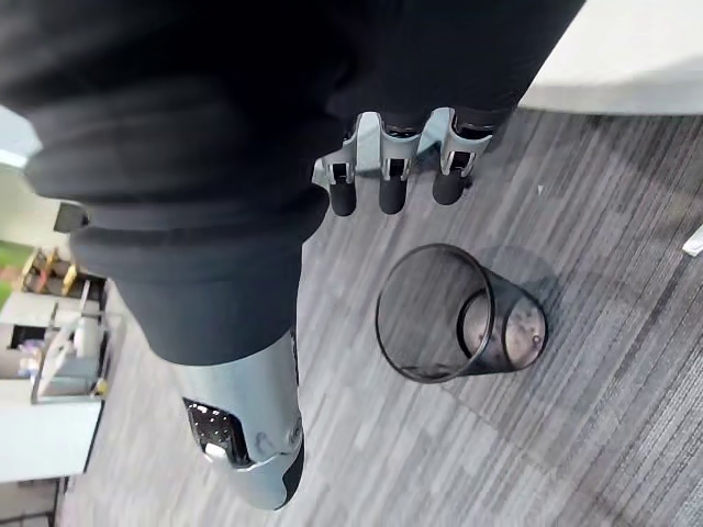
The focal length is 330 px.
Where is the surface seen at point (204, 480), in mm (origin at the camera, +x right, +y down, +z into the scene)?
(-615, 920, 1489)

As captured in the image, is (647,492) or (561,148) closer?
(647,492)

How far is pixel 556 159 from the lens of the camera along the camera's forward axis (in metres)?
0.635

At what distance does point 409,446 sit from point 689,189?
0.685m

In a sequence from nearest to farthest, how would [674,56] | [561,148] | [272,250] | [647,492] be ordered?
[272,250]
[674,56]
[647,492]
[561,148]

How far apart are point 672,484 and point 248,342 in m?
0.651

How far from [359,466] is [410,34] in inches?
37.39

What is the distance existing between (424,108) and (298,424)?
97mm

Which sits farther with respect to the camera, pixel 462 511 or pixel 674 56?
pixel 462 511

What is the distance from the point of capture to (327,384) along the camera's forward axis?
1001mm

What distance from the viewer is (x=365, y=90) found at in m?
0.066

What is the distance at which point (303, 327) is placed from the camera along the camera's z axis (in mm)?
1169

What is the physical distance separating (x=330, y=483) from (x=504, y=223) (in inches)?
31.75

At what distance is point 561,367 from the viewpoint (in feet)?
1.854

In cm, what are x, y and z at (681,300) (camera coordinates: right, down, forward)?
(48.6, 3.6, 46.9)

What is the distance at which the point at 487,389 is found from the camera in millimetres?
651

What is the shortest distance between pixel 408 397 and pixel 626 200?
1.862ft

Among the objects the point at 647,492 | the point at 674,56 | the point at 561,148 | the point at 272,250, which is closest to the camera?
the point at 272,250

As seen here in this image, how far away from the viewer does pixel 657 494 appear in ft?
1.456

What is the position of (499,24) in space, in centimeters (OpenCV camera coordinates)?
(2.9, -4.6, 6.0)

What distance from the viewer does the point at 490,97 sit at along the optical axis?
3.19 inches

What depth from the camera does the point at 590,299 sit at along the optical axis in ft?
1.814

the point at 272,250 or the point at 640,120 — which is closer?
the point at 272,250
